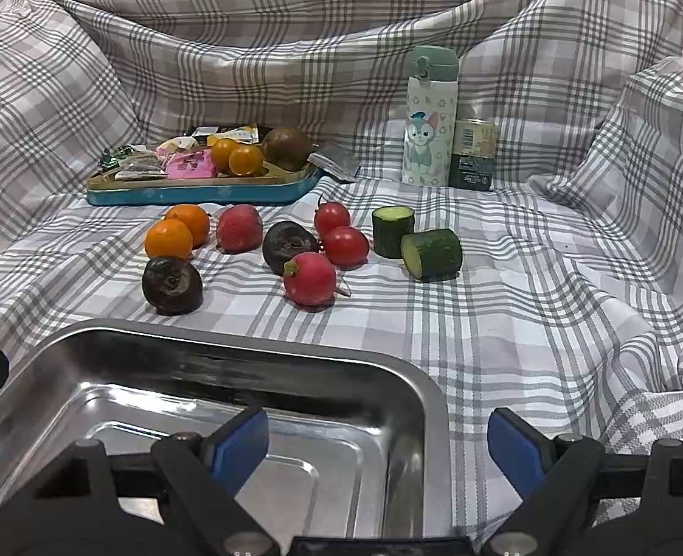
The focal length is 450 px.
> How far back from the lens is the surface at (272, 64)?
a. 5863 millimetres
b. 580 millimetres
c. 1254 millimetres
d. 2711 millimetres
b.
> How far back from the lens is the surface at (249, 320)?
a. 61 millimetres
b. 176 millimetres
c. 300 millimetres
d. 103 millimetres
c.
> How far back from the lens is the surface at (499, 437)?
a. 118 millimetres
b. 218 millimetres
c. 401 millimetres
a.
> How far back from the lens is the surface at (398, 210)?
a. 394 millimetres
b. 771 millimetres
a.
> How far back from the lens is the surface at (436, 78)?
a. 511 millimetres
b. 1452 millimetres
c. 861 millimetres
a.
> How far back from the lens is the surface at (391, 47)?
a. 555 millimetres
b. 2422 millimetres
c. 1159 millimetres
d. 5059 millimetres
a.
